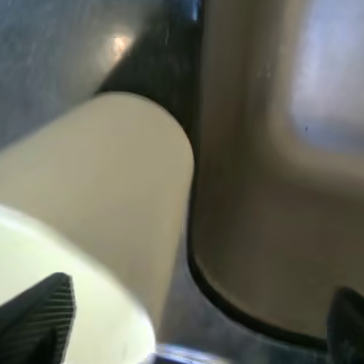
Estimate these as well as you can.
Input: From the wrist camera, does the white cup at column 66, row 225 show up left or right of the gripper?
Output: Left!
Input: Checking: how far is the white cup at column 66, row 225 from my camera right now (centimeters)?
Output: 8.3 centimeters from the camera.
Input: In the camera on the hand, the white cup at column 66, row 225 is how much up or down from the gripper center line (centimeters)?
Output: 2.6 centimeters up.
